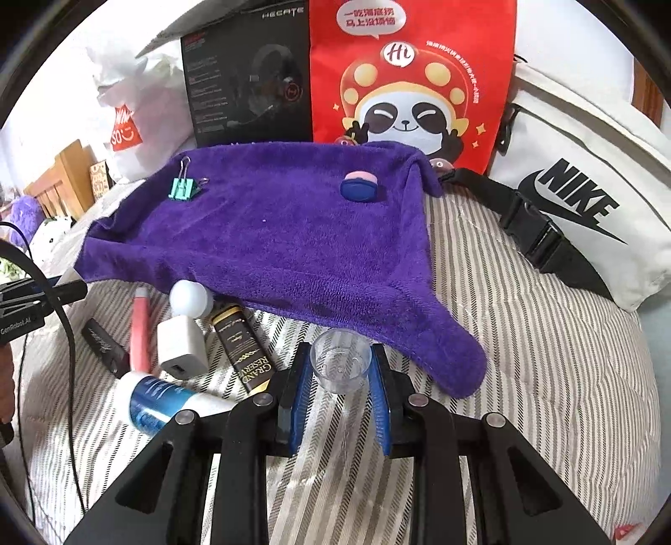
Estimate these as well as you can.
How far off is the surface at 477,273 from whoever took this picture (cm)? about 19.1 centimeters
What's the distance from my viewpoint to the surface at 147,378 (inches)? about 3.9 inches
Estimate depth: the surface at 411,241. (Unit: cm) about 16.4 centimeters
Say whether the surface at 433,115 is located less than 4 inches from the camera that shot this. no
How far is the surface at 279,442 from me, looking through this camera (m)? about 0.063 meters
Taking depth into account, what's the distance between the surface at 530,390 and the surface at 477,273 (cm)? about 10.4 centimeters
